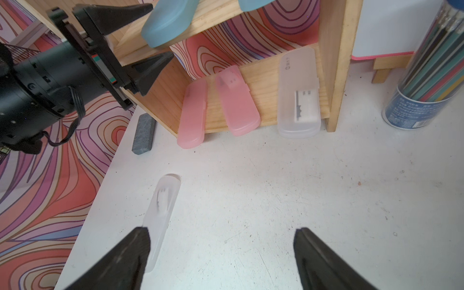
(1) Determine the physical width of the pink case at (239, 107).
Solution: 7.5 centimeters
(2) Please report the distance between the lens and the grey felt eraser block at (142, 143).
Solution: 58.5 centimeters
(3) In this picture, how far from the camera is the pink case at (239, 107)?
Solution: 38.6 centimeters
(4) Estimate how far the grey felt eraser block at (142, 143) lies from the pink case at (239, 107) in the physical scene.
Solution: 39.2 centimeters
